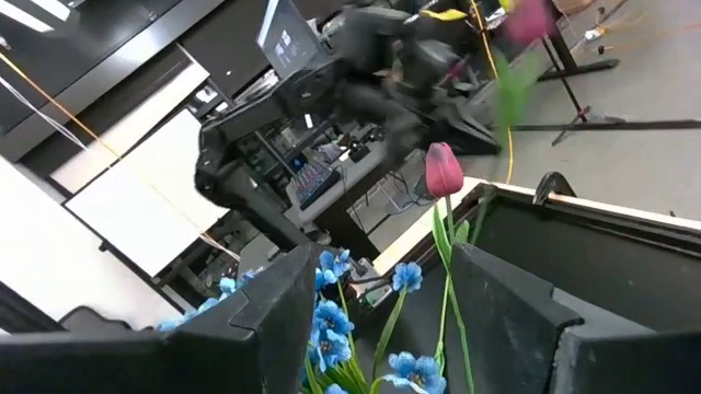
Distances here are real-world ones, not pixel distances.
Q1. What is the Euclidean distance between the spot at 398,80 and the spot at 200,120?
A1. 295.7 cm

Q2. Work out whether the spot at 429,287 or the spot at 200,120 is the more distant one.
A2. the spot at 200,120

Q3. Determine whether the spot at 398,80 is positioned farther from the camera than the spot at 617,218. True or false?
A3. false

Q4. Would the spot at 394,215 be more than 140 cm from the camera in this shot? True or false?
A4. true

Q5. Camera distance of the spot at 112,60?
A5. 278.0 cm

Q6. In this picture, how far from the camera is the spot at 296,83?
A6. 43.5 cm

